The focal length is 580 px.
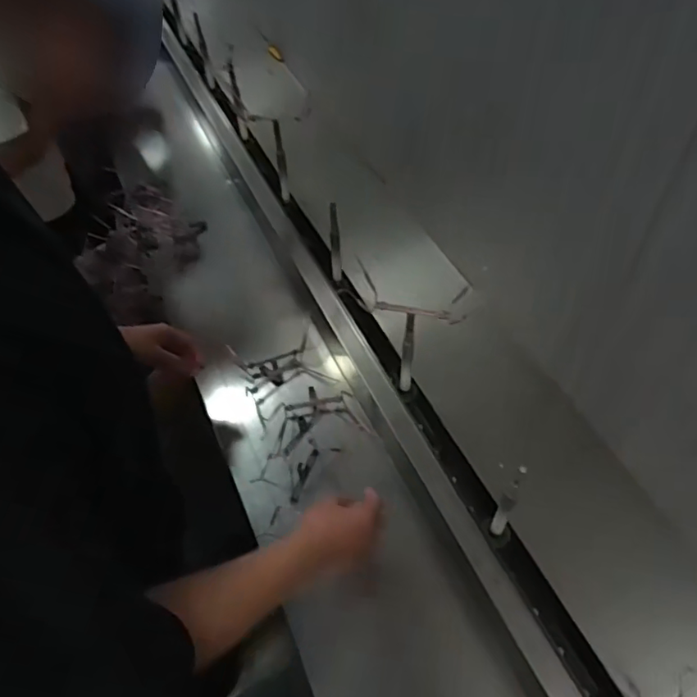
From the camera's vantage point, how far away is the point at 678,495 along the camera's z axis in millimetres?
764

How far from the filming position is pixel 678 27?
0.531 metres

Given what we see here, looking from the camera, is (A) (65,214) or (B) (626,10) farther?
(A) (65,214)

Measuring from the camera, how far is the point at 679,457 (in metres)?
0.738

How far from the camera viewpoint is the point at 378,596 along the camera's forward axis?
0.818 meters

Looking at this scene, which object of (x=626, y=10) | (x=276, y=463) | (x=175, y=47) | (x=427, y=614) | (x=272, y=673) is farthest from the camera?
(x=175, y=47)

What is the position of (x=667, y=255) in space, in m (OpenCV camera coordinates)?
(0.341, -0.100, 0.625)

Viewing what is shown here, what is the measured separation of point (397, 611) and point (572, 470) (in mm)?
369

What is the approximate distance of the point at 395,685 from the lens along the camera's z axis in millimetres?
765

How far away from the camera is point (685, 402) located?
69.2cm

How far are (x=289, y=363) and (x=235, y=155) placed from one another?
2.118 feet

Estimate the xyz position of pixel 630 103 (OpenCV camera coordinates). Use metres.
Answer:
(0.293, -0.254, 0.606)

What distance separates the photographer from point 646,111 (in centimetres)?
59.1

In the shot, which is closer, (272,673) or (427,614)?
(427,614)

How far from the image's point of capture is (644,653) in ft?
2.585

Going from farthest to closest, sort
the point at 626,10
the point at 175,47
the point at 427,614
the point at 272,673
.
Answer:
the point at 175,47 > the point at 272,673 > the point at 427,614 > the point at 626,10

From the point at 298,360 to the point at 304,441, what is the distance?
0.200 m

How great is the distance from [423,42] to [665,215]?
0.687 m

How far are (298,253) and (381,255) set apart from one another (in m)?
0.177

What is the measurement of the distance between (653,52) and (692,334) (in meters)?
0.291

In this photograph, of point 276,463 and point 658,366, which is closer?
point 658,366

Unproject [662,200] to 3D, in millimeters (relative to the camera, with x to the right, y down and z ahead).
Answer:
(326, -154, 607)

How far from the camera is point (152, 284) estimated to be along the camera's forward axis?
4.395 ft
